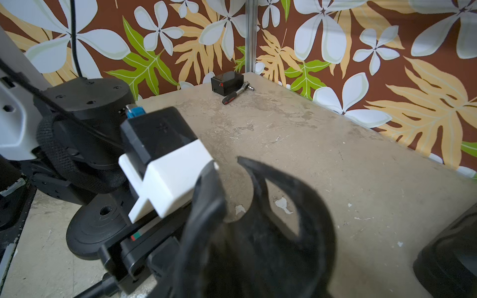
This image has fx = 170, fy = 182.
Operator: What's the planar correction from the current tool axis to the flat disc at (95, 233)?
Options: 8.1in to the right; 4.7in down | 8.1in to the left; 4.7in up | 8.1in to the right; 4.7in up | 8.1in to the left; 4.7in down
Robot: 8.1in to the left; 4.7in down
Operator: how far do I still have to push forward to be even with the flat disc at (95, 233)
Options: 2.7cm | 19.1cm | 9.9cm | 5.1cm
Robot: 9.9cm
